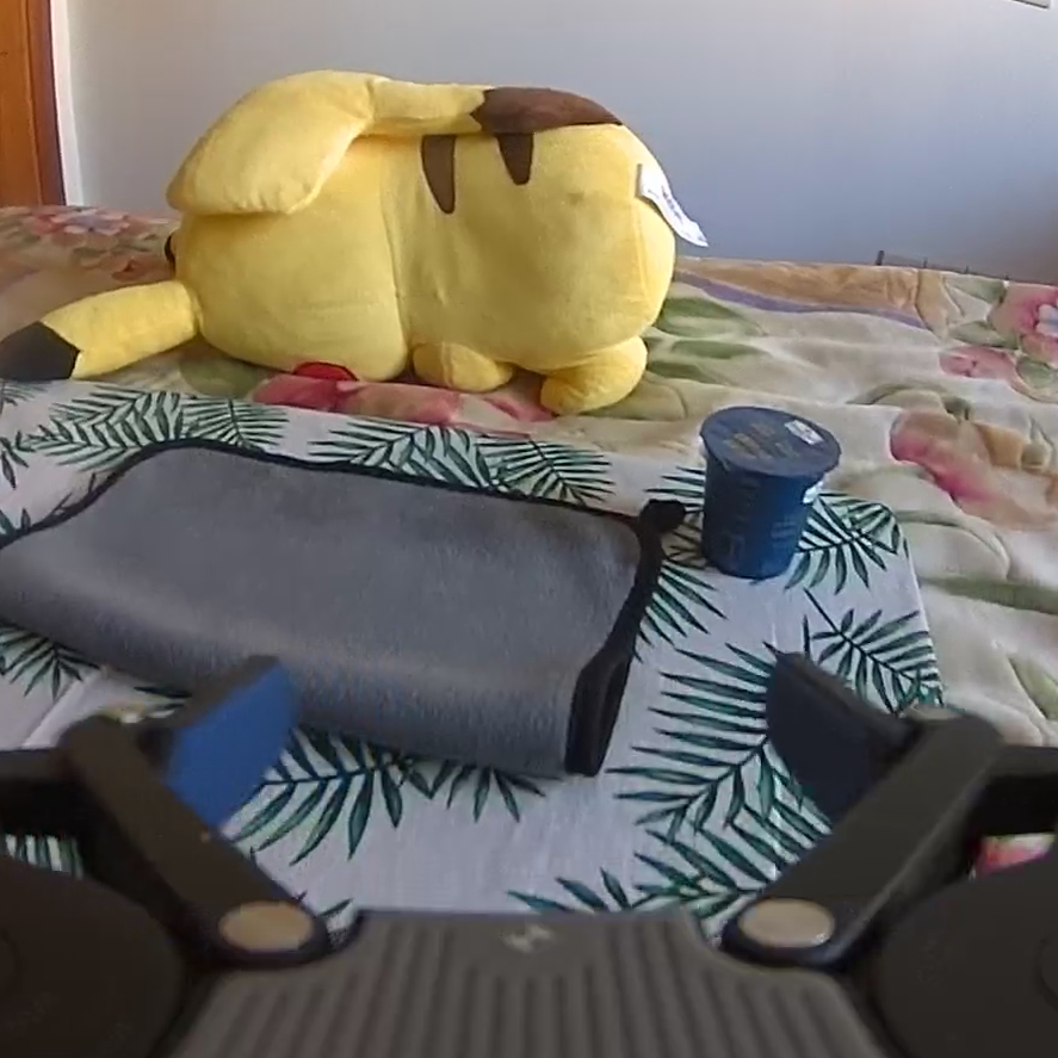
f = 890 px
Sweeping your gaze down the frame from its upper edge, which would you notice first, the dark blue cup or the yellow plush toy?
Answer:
The yellow plush toy
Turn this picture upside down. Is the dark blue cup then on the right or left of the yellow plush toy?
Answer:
Left
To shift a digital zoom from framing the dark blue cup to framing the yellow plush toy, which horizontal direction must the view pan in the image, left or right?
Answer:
Left
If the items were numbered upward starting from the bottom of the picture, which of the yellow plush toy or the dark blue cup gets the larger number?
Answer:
The yellow plush toy
